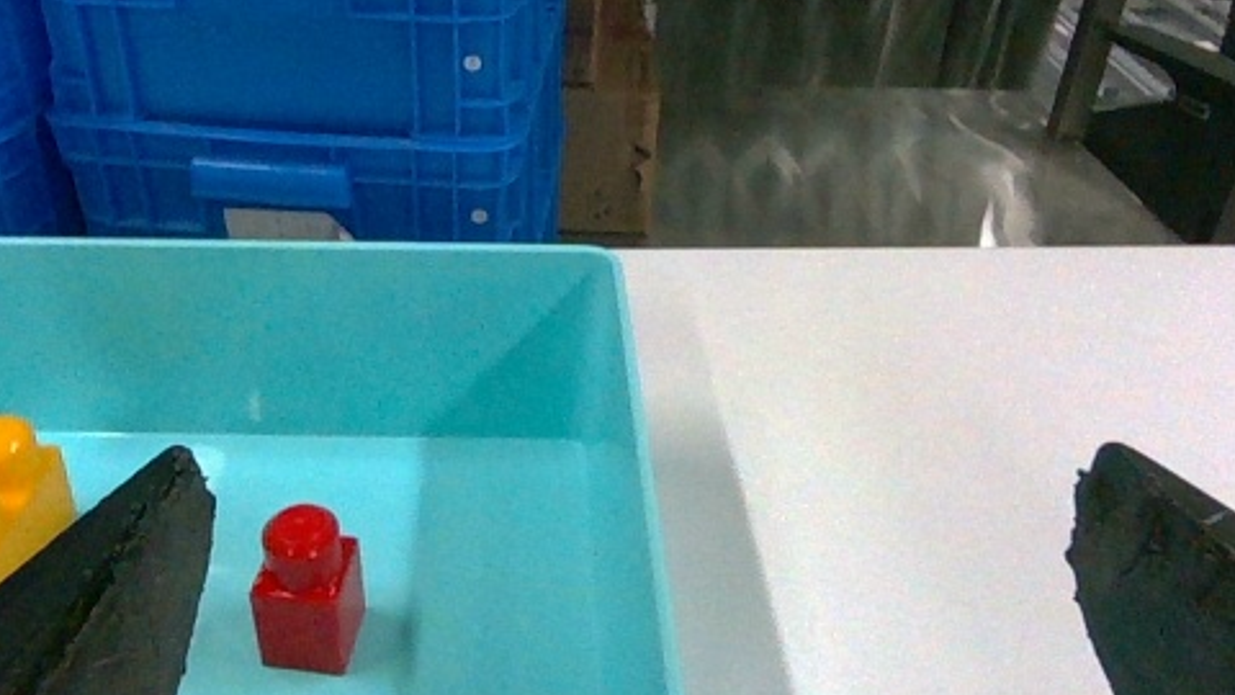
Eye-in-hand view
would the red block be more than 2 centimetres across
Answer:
Yes.
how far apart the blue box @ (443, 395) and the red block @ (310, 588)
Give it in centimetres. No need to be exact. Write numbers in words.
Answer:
Thirteen centimetres.
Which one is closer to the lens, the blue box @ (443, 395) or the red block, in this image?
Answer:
The red block.
